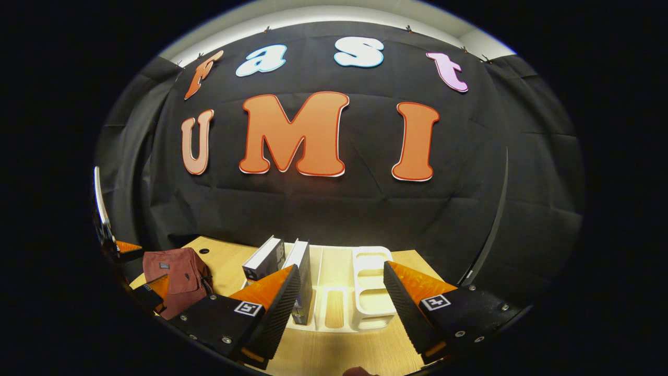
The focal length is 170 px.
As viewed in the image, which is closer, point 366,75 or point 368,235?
point 366,75

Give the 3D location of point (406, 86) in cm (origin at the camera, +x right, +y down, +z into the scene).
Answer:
(26.0, -43.3, 45.6)

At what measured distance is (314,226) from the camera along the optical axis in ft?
1.98

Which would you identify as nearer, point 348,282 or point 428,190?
point 348,282

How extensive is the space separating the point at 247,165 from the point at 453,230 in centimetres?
91.3

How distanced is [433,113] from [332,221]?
23.35 inches

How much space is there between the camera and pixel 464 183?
0.56 meters

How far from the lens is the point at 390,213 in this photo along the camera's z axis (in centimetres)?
59.1

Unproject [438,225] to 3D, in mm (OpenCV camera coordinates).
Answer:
(456, 167, 629)

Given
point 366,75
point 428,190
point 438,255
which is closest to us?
point 366,75

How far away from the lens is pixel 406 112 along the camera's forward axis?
0.47 metres

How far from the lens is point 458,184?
56.0 centimetres

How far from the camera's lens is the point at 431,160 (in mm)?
522

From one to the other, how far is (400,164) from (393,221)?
248 millimetres

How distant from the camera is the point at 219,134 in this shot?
47.6 centimetres

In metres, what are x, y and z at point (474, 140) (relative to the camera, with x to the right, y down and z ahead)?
(0.601, -0.252, 0.505)

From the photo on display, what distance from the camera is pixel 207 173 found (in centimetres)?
52.5

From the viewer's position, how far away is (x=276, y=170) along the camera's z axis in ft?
1.70

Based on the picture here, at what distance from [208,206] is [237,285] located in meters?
0.40

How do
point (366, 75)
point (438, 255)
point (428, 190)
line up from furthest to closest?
point (438, 255) → point (428, 190) → point (366, 75)

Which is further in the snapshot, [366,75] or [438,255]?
[438,255]

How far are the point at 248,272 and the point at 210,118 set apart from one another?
617 mm

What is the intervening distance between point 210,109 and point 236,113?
0.16m
